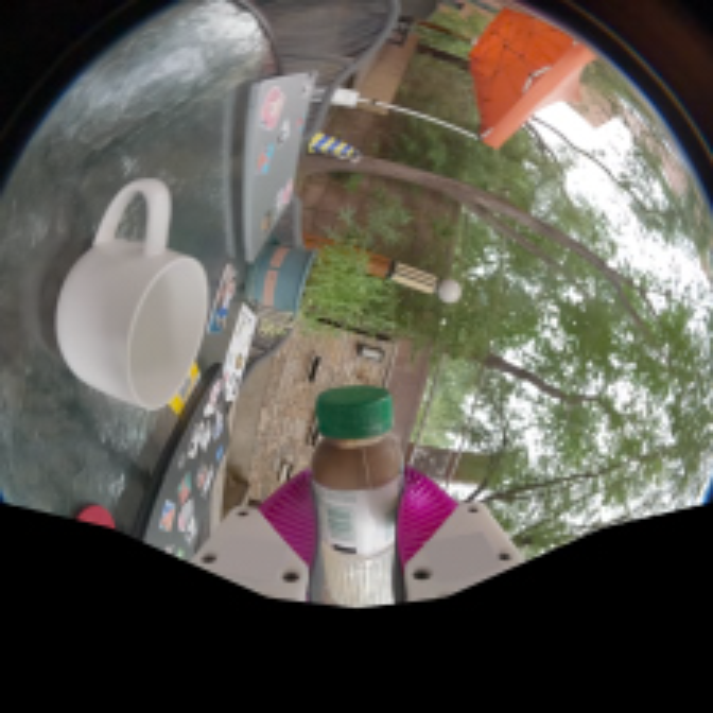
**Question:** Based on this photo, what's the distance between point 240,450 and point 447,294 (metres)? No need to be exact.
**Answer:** 2.9 metres

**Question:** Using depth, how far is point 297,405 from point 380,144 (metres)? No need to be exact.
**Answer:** 3.5 metres

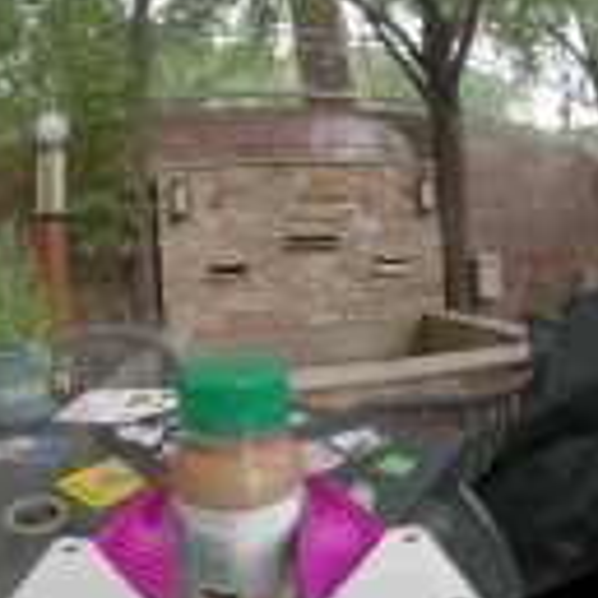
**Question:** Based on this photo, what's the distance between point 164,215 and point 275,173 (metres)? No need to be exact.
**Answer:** 1.0 metres

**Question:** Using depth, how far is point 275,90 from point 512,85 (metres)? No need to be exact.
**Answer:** 2.9 metres

